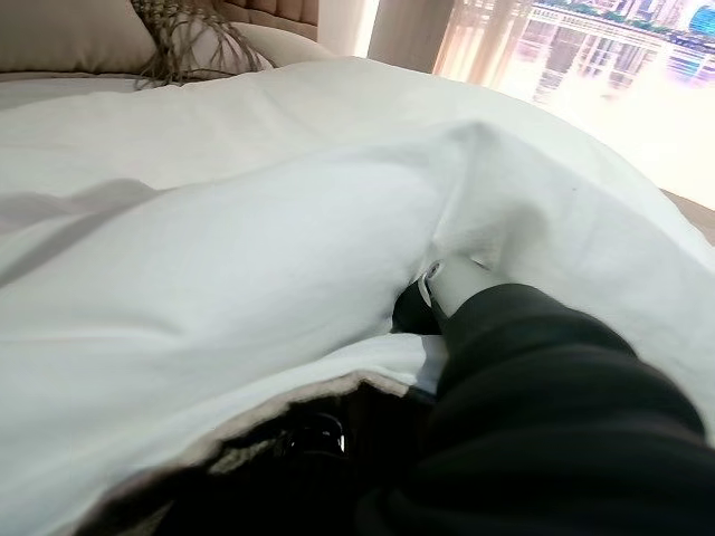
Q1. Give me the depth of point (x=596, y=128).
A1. 2482 mm

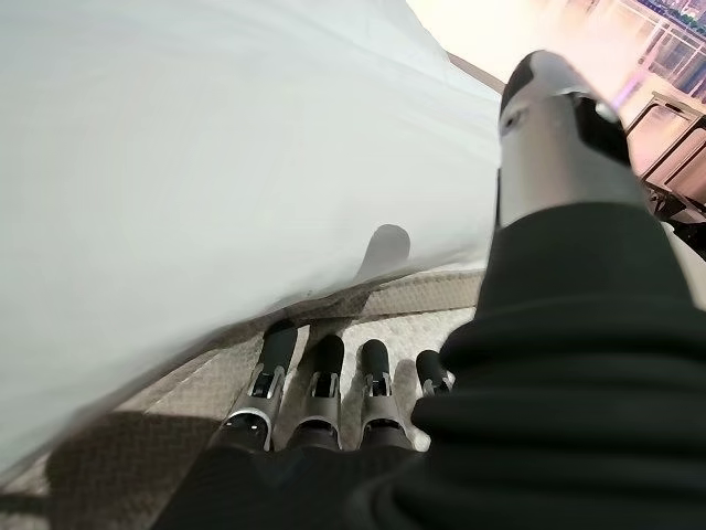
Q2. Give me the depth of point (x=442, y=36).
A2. 2560 mm

